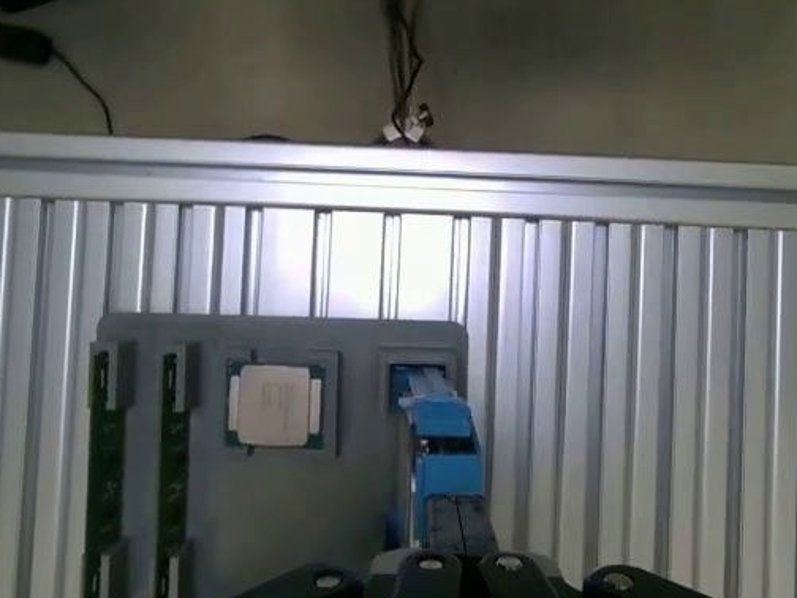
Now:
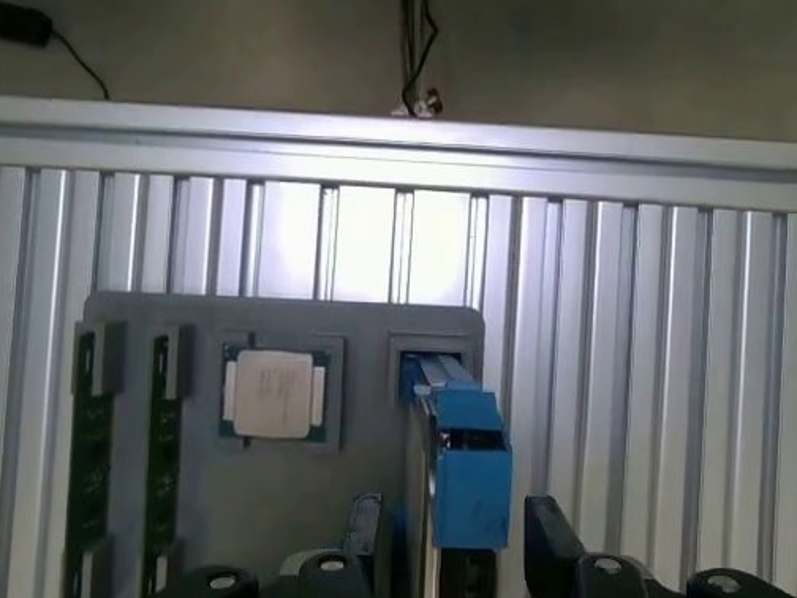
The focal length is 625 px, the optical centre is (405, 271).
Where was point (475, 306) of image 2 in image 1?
[459, 320]
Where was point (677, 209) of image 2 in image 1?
[645, 227]
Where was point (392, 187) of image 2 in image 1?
[381, 211]
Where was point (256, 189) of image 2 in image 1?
[255, 214]
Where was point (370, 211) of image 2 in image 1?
[361, 233]
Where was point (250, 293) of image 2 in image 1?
[251, 312]
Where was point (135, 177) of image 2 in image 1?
[142, 206]
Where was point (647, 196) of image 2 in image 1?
[617, 216]
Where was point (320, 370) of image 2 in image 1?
[316, 383]
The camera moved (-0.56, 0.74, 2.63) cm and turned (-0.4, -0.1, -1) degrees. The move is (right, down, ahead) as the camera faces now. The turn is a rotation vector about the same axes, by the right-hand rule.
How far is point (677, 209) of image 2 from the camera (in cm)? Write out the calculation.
Same point in image 1: (645, 227)
Lens distortion: small
Without the rotation = (645, 227) rotated by (0.4, 0.1, 1) degrees = (647, 227)
Shift in x = 647 - 677 = -30 px
Pixels from centre = 647 - 405 = 242 px
Depth = (focal length * move right - pixels from centre * move ahead) / shift = (625 * (-0.56) - 242 * 2.63) / (-30) = (-350 - 636.46) / (-30) = -986.46 / (-30) = 32.9 cm
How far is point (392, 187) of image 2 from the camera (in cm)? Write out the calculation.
Same point in image 1: (381, 211)
Lens distortion: small
Without the rotation = (381, 211) rotated by (0.4, 0.1, 1) degrees = (383, 206)
Shift in y = 206 - 187 = 19 px
Pixels from centre = 206 - 271 = -65 px
Depth = (focal length * move down - pixels from centre * move ahead) / shift = (625 * 0.74 - (-65) * 2.63) / 19 = (462.5 - (-170.95)) / 19 = 633.45 / 19 = 33.3 cm
